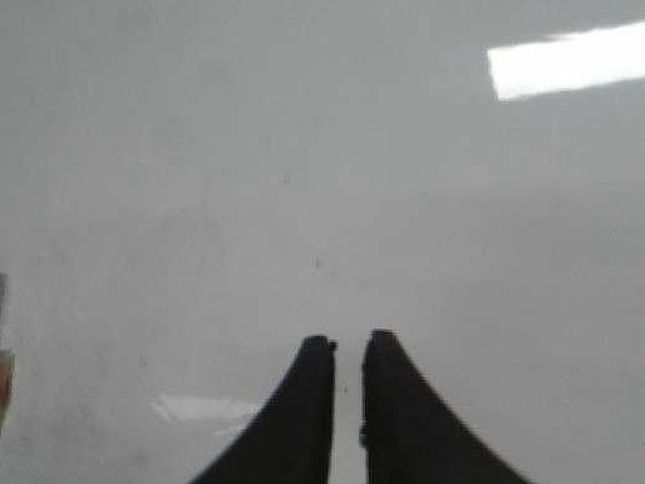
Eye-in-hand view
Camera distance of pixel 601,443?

Its depth is about 21.7 centimeters.

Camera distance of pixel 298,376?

Its depth is about 10.5 centimeters.

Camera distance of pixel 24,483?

Its depth is about 32.9 centimeters.

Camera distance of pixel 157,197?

Its depth is about 31.7 centimeters.

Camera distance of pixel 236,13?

Its depth is about 31.1 centimeters.

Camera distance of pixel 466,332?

Its depth is about 24.1 centimeters.

